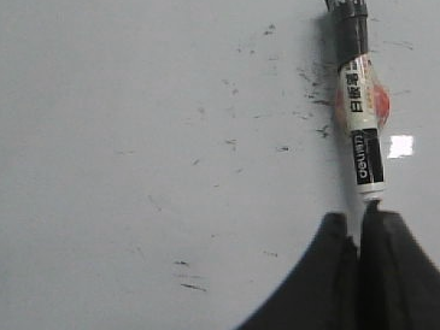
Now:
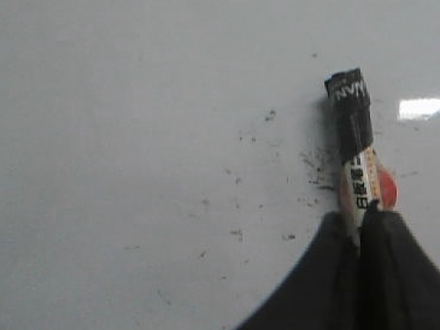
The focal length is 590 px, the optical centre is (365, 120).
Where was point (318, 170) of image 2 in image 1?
[314, 85]
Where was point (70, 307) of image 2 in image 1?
[60, 209]
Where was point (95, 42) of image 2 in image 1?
out of view
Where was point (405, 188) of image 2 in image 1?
[398, 105]
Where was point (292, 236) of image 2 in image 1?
[285, 148]
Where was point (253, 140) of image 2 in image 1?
[252, 52]
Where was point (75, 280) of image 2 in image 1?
[67, 181]
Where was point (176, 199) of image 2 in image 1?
[173, 106]
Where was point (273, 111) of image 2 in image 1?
[272, 25]
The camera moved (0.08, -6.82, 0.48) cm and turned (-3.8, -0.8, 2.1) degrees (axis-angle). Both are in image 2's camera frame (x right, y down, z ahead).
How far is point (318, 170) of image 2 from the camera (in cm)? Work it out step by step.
Same point in image 1: (314, 85)
Lens distortion: small
Without the rotation = (314, 85) rotated by (3.8, 0.8, -2.1) degrees = (320, 47)
Shift in y = 47 - 170 = -123 px
Pixels from centre = 47 - 120 = -73 px
Depth = (focal length · move down - pixels from centre · move ahead) / shift = (590 · (-6.82) - (-73) · 0.48) / (-123) = (-4023.8 - (-35.04)) / (-123) = -3988.76 / (-123) = 32.4 cm
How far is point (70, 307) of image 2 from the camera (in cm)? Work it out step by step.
Same point in image 1: (60, 209)
Lens distortion: small
Without the rotation = (60, 209) rotated by (3.8, 0.8, -2.1) degrees = (76, 180)
Shift in y = 180 - 307 = -127 px
Pixels from centre = 180 - 120 = 60 px
Depth = (focal length · move down - pixels from centre · move ahead) / shift = (590 · (-6.82) - 60 · 0.48) / (-127) = (-4023.8 - 28.8) / (-127) = -4052.6 / (-127) = 31.9 cm
